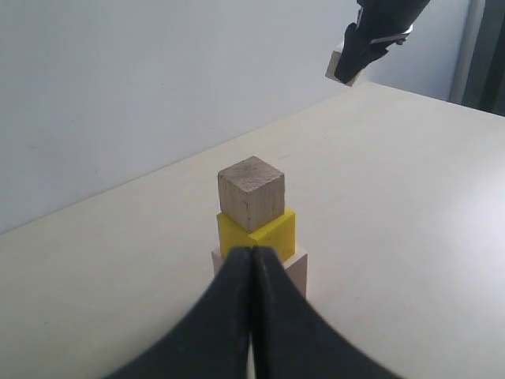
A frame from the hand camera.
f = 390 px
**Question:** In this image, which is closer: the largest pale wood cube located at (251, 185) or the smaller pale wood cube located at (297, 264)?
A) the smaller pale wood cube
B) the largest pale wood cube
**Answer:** B) the largest pale wood cube

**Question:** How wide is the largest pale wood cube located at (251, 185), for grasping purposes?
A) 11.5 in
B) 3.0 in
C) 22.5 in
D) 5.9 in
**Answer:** B) 3.0 in

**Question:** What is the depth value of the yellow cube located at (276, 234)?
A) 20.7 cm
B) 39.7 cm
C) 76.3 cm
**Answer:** B) 39.7 cm

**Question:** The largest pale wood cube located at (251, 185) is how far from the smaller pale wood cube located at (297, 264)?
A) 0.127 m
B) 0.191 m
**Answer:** A) 0.127 m

